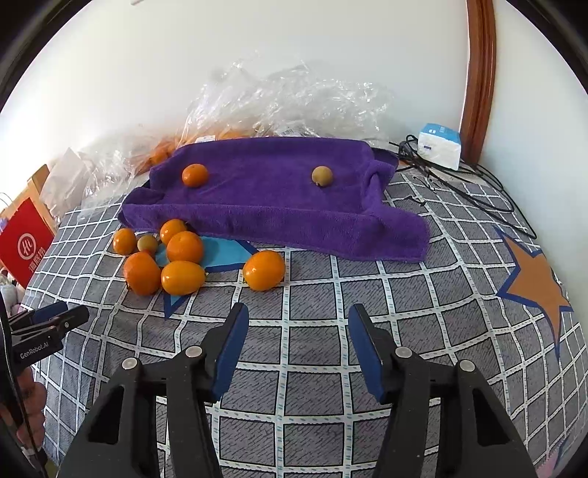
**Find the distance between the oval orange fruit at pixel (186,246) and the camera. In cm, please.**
roughly 19.6 centimetres

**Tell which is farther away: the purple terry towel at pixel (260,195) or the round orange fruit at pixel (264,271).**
the purple terry towel

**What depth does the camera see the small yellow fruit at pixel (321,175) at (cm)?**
roughly 27.4 centimetres

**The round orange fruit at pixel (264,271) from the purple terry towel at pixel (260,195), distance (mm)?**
roughly 135 millimetres

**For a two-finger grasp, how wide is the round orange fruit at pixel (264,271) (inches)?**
roughly 1.4 inches

